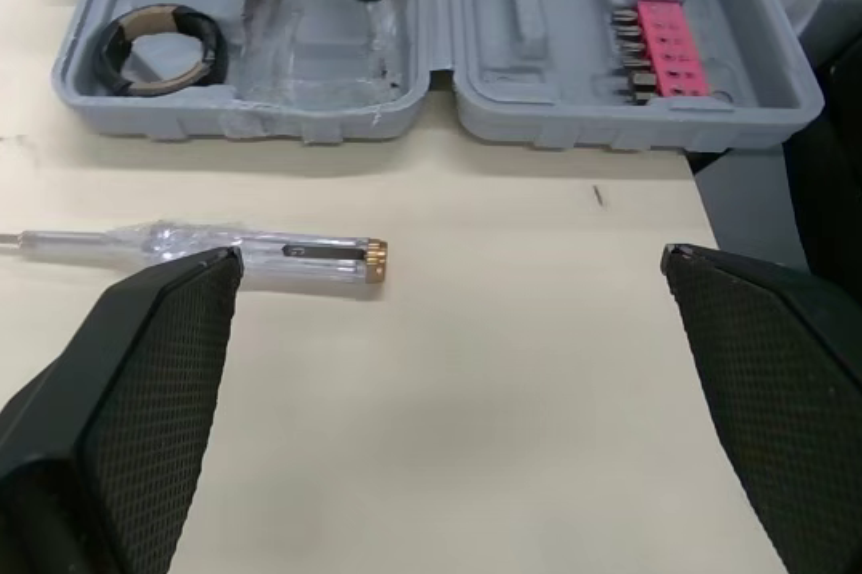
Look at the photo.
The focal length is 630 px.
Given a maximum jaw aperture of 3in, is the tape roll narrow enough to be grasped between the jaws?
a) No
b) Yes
b
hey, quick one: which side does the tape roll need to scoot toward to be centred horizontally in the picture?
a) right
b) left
a
